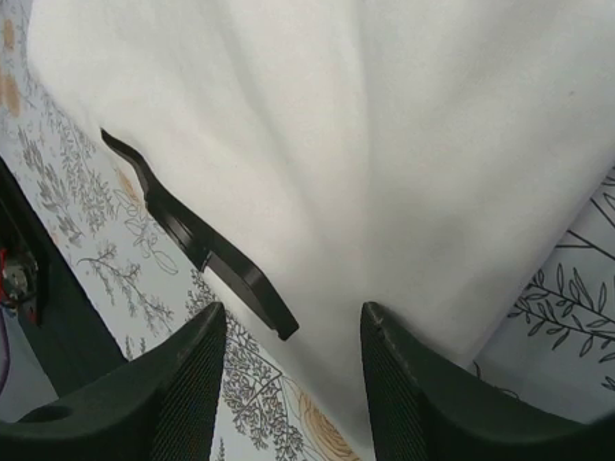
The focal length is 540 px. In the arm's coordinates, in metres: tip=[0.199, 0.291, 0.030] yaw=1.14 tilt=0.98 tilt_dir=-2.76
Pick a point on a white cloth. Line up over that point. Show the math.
White cloth: pixel (389, 98)
Spot straight below the gripper: (327, 301)
Gap right in the image: about 0.019 m
Gap up in the image: about 0.058 m
Image right, in the arm's axes = (cos(yaw), sin(yaw)) = (cos(1.14), sin(1.14)) = (0.418, 0.909)
Image up, in the arm's axes = (-sin(yaw), cos(yaw)) = (-0.909, 0.418)
Move = gap right * image right + gap up * image up = 0.019 * (0.418, 0.909) + 0.058 * (-0.909, 0.418) = (-0.045, 0.042) m
New position = tip + move = (0.199, 0.291) + (-0.045, 0.042) = (0.154, 0.333) m
Length of the move = sqrt((-0.045)^2 + 0.042^2) = 0.062 m
Lined up before the move (within 0.02 m)? 0.062 >= 0.02, so no
